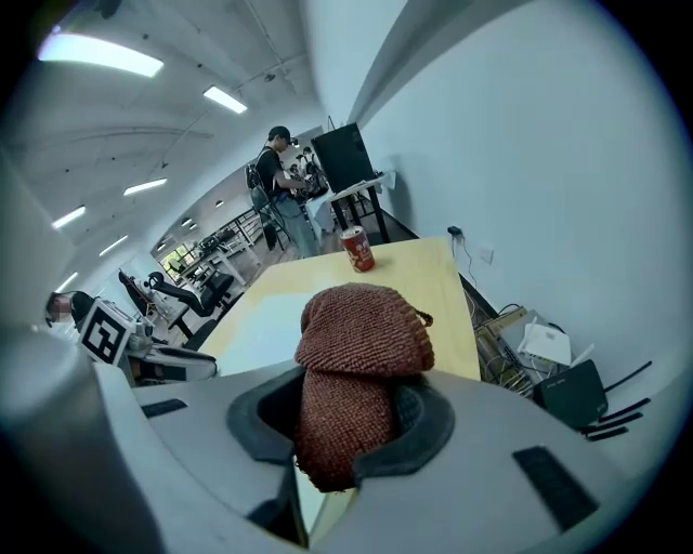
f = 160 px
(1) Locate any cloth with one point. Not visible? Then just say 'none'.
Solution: [363, 335]
